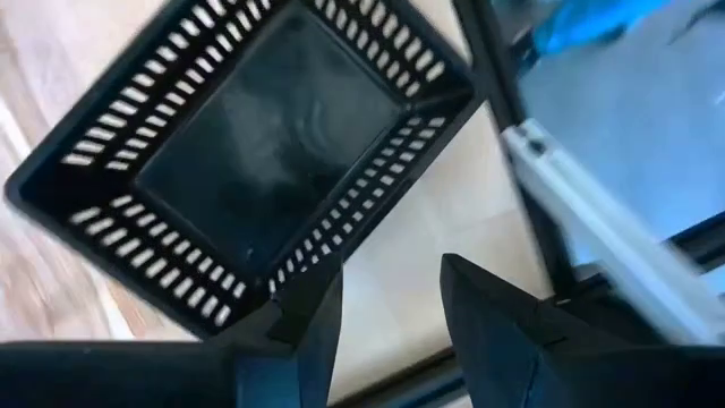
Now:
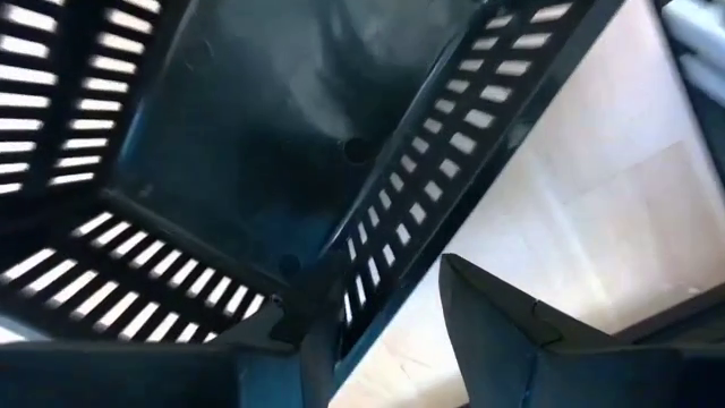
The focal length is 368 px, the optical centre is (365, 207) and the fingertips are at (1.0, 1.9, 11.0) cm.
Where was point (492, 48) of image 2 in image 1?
[408, 134]
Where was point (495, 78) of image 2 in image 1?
[407, 150]
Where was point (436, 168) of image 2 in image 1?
[360, 206]
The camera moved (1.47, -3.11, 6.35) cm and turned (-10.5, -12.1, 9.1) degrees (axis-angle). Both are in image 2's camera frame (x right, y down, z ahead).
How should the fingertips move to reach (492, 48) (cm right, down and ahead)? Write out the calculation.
In image 1: (408, 134)
Lens distortion: small
With the camera's turn undone = (408, 134) rotated by (10.5, 12.1, -9.1) degrees = (476, 42)
Parallax in x = 476 − 492 = -16 px
Pixels from centre = 476 − 365 = 111 px
Depth = (focal length × move right − pixels from centre × move ahead) / parallax = (368 × 1.47 − 111 × 6.35) / (-16) = (540.96 − 704.85) / (-16) = -163.89 / (-16) = 10.2 cm
Right of the camera = (x − centre x) × depth / focal length = (492 − 365) × 10.2 / 368 = 3.5 cm
Down from the camera = (y − centre y) × depth / focal length = (48 − 207) × 10.2 / 368 = -4.4 cm
From the fingertips = (right, down, depth) − fingertips = (3.5, -4.4, 10.2) − (1.0, 1.9, 11.0) = (2.5, -6.3, -0.8) cm
Between the fingers? no
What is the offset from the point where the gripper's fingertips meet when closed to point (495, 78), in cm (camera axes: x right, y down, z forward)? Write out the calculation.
In image 1: (407, 150)
Lens distortion: small
With the camera's turn undone = (407, 150) rotated by (10.5, 12.1, -9.1) degrees = (477, 60)
Parallax in x = 477 − 495 = -18 px
Pixels from centre = 477 − 365 = 112 px
Depth = (focal length × move right − pixels from centre × move ahead) / parallax = (368 × 1.47 − 112 × 6.35) / (-18) = (540.96 − 711.2) / (-18) = -170.24 / (-18) = 9.5 cm
Right of the camera = (x − centre x) × depth / focal length = (495 − 365) × 9.5 / 368 = 3.4 cm
Down from the camera = (y − centre y) × depth / focal length = (78 − 207) × 9.5 / 368 = -3.3 cm
From the fingertips = (right, down, depth) − fingertips = (3.4, -3.3, 9.5) − (1.0, 1.9, 11.0) = (2.4, -5.2, -1.5) cm
Between the fingers? no
